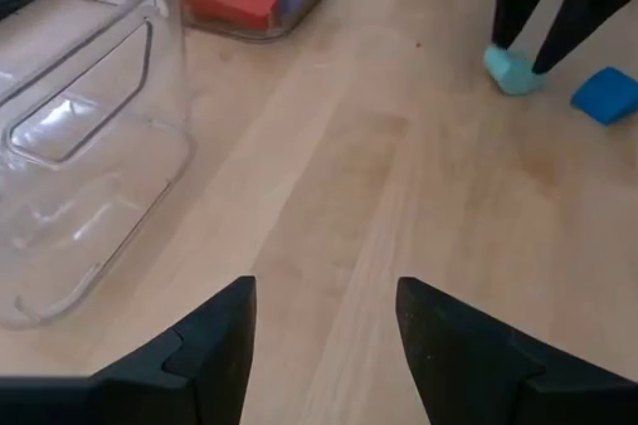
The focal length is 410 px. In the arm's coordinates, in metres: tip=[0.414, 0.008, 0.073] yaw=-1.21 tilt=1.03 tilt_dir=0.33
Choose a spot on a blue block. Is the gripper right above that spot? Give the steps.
Blue block: pixel (613, 96)
Going straight down, the gripper lands at: (305, 392)
Offset right in the picture ≈ 0.204 m
Offset up in the picture ≈ 0.178 m
Picture right, in the arm's axes = (cos(yaw), sin(yaw)) = (cos(-1.21), sin(-1.21)) = (0.353, -0.936)
Picture up, in the arm's axes = (-sin(yaw), cos(yaw)) = (0.936, 0.353)
Move = offset right * picture right + offset up * picture up = 0.204 * (0.353, -0.936) + 0.178 * (0.936, 0.353) = (0.239, -0.128) m
Target = tip + move = (0.414, 0.008) + (0.239, -0.128) = (0.653, -0.120) m
Distance to move = sqrt(0.239^2 + (-0.128)^2) = 0.271 m
Lined up (within 0.02 m)? 0.271 >= 0.02, so no
